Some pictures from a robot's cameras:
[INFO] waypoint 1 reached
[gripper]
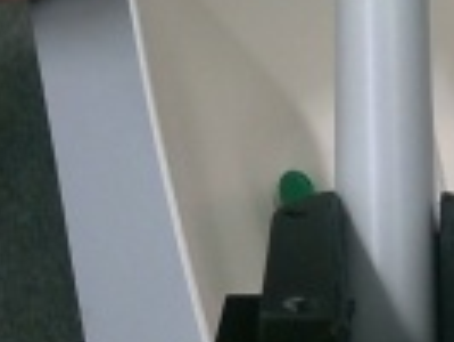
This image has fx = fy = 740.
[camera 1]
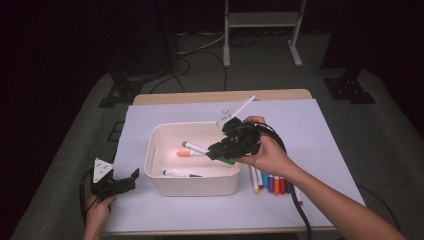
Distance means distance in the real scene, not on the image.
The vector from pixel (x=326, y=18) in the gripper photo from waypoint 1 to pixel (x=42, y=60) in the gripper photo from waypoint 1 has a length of 185 mm.
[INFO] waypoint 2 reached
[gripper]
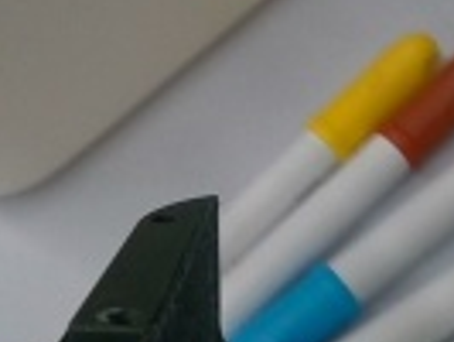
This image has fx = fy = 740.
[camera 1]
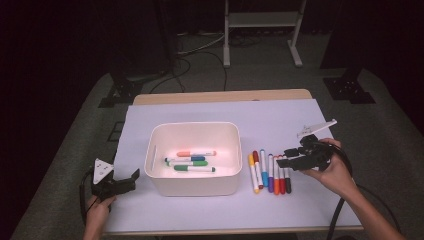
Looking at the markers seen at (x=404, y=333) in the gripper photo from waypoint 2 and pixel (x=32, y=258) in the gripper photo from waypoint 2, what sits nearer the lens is the markers seen at (x=404, y=333) in the gripper photo from waypoint 2.
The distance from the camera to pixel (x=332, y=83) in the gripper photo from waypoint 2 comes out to 238 mm.
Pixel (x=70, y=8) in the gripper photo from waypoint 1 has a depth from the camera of 441 mm.
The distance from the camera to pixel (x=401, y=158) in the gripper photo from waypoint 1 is 106 mm.
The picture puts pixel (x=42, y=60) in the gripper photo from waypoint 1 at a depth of 426 mm.
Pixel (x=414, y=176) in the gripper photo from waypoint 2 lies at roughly 214 mm from the camera.
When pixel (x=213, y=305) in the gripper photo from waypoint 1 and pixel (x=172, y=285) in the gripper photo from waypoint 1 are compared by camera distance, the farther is pixel (x=172, y=285) in the gripper photo from waypoint 1.
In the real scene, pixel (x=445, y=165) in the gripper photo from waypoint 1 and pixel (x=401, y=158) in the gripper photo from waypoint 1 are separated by 227 mm, point to point.
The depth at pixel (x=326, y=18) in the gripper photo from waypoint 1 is 306 mm.
